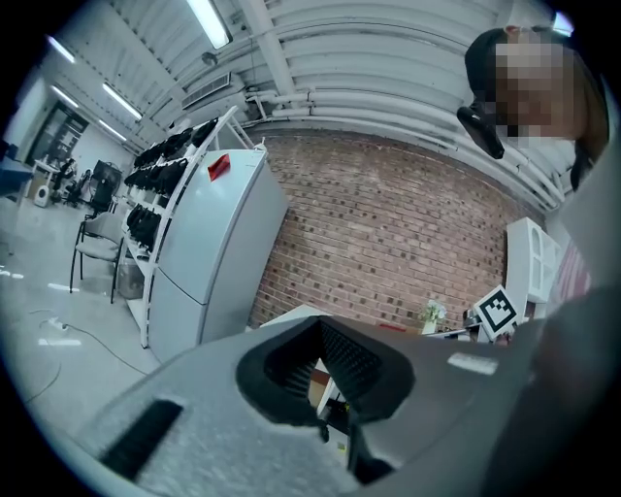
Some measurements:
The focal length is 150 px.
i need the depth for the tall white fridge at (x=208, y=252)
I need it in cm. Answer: 61.1 centimeters
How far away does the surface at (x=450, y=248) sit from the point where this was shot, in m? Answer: 0.943 meters
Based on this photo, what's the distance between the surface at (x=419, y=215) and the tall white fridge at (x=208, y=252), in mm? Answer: 1470 millimeters
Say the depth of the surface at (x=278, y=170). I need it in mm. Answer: 1396 millimeters
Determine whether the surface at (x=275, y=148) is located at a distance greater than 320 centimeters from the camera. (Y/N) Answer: N
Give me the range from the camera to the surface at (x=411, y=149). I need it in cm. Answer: 119.1 centimeters
